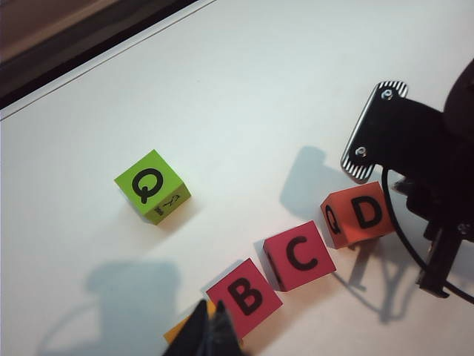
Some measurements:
How far should the jaws open to grab the lime-green cube? Use cm. Leave out the unit. Answer: 5.0
How distant is the orange block at <354, 211> from the lime-green cube at <155, 189>? Use cm. Leave out the unit. Answer: 19.8
